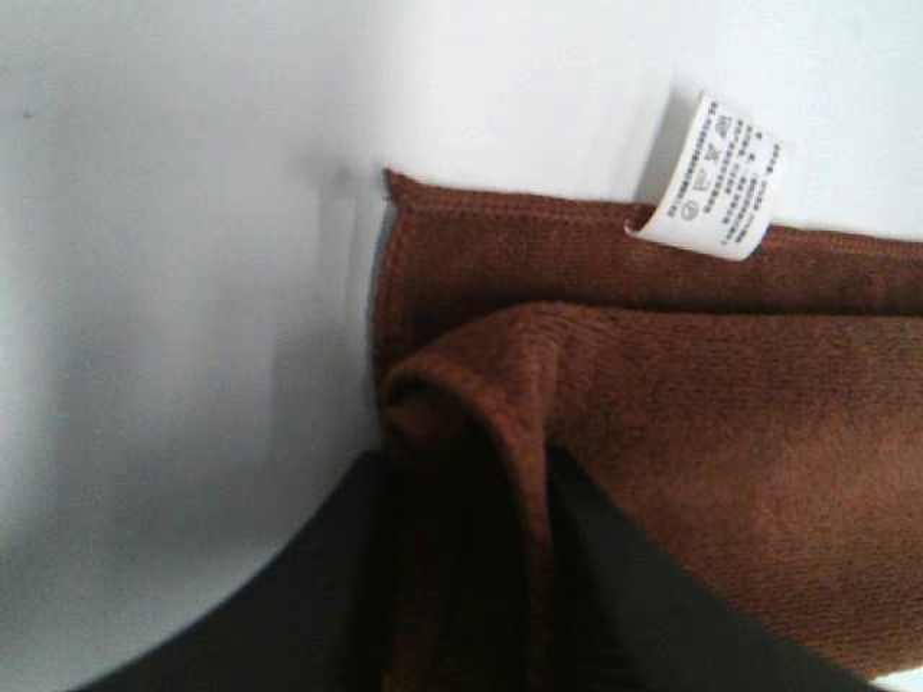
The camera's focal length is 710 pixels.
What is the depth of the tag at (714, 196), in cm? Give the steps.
True size ~ 2.9 cm
Opposite edges: (684, 249), (756, 125)
Size in pixels = sqrt((756 - 684)**2 + (249 - 125)**2) = 143 px
Depth = focal length * true size / size in pixels = 710 * 2.9 / 143 = 14.4 cm
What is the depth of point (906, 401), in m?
0.16
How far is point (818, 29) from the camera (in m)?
0.17
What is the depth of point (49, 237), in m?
0.10
